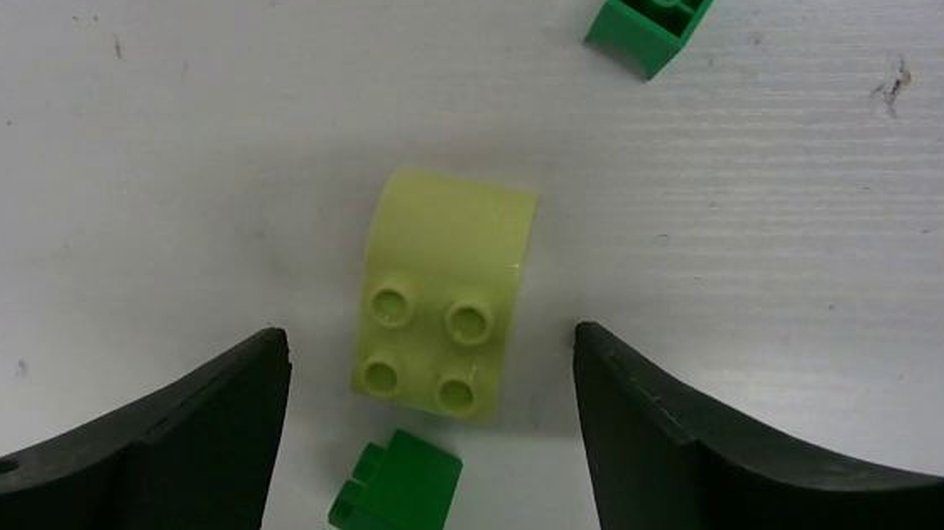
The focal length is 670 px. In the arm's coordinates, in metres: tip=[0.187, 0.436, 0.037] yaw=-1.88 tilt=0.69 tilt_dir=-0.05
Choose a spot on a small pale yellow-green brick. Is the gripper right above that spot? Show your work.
Small pale yellow-green brick: pixel (448, 238)
Going straight down, the gripper lands at: (430, 339)
Error right in the picture ≈ 0.007 m
Error up in the picture ≈ 0.025 m
Picture right, in the arm's axes = (cos(yaw), sin(yaw)) = (cos(-1.88), sin(-1.88)) = (-0.304, -0.953)
Picture up, in the arm's axes = (-sin(yaw), cos(yaw)) = (0.953, -0.304)
Move = error right × picture right + error up × picture up = 0.007 × (-0.304, -0.953) + 0.025 × (0.953, -0.304) = (0.022, -0.014) m
Goal = tip + move = (0.187, 0.436) + (0.022, -0.014) = (0.209, 0.422) m
Distance to move = √(0.022² + (-0.014)²) = 0.026 m
Lined up (within 0.02 m)? 0.026 ≥ 0.02, so no
